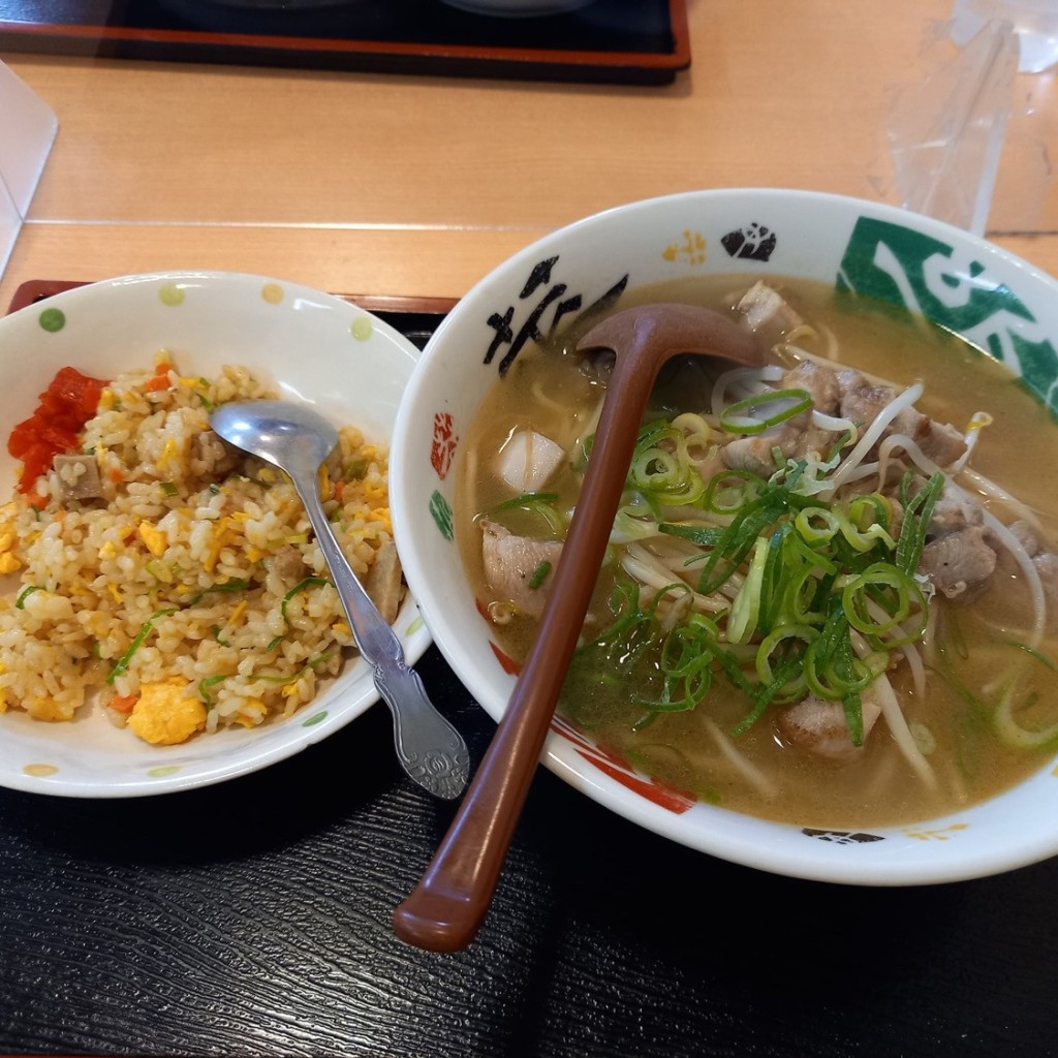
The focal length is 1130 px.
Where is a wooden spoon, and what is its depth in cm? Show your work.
Pixel: (563, 621)
Edge pixels: (431, 950), (674, 304)
Size in pixels = sqrt((674 - 431)**2 + (950 - 304)**2) = 690 px
Actual size ~ 17.6 cm
Distance = focal length * actual size / size in pixels = 1130 * 17.6 / 690 = 28.8 cm
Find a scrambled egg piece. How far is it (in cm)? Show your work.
Pixel: (166, 713)
Edge pixels: (128, 719), (205, 707)
Size in pixels = sqrt((205 - 128)**2 + (719 - 707)**2) = 78 px
Actual size ~ 2.5 cm
Distance = focal length * actual size / size in pixels = 1130 * 2.5 / 78 = 36.2 cm
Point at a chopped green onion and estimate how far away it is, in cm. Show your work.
Pixel: (136, 645)
Edge pixels: (106, 681), (163, 610)
Size in pixels = sqrt((163 - 106)**2 + (681 - 610)**2) = 91 px
Actual size ~ 3.1 cm
Distance = focal length * actual size / size in pixels = 1130 * 3.1 / 91 = 38.5 cm
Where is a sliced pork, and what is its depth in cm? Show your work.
Pixel: (825, 727)
Edge pixels: (778, 725), (873, 727)
Size in pixels = sqrt((873 - 778)**2 + (727 - 725)**2) = 95 px
Actual size ~ 2.8 cm
Distance = focal length * actual size / size in pixels = 1130 * 2.8 / 95 = 33.3 cm
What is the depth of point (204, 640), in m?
0.392
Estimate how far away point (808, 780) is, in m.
0.325
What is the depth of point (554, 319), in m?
0.385
